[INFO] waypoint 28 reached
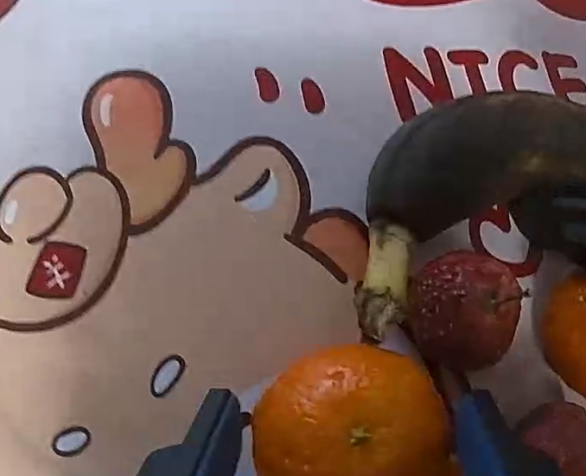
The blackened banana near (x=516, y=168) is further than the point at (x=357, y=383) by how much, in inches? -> around 1.3 inches
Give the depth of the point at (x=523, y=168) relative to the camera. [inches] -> around 5.6 inches
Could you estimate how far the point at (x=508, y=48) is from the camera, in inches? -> around 7.4 inches
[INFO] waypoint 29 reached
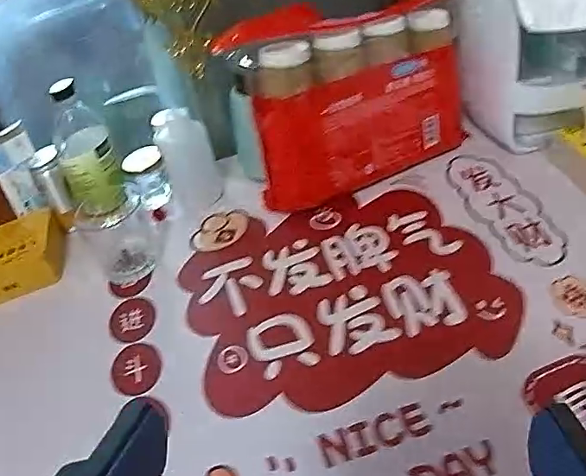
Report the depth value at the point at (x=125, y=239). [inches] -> around 23.7 inches
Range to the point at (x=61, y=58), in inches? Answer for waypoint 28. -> around 6.2 inches
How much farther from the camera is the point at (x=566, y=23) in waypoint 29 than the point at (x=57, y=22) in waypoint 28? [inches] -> 14.2 inches
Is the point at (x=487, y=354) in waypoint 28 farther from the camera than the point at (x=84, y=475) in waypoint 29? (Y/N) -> Y
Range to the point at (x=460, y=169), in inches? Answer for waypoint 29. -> around 26.3 inches
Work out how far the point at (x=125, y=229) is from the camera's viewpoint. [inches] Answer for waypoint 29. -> around 23.7 inches
